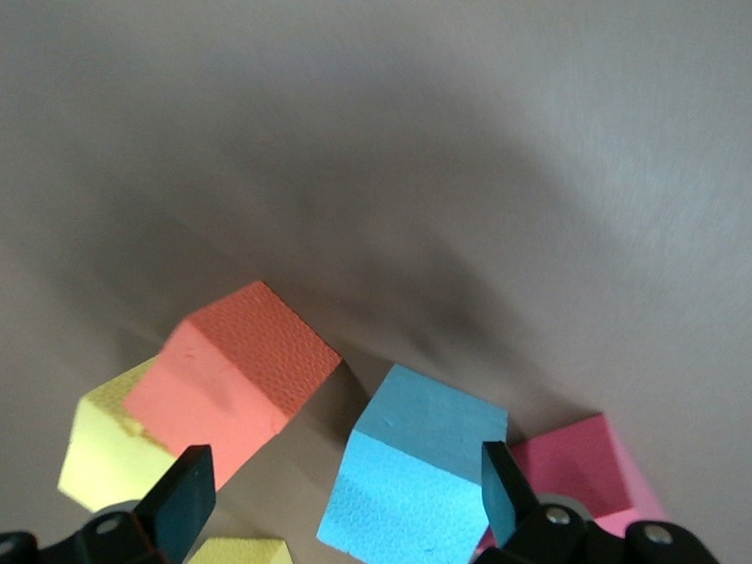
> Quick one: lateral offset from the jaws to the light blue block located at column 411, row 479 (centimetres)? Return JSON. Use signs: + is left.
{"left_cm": -2.3}
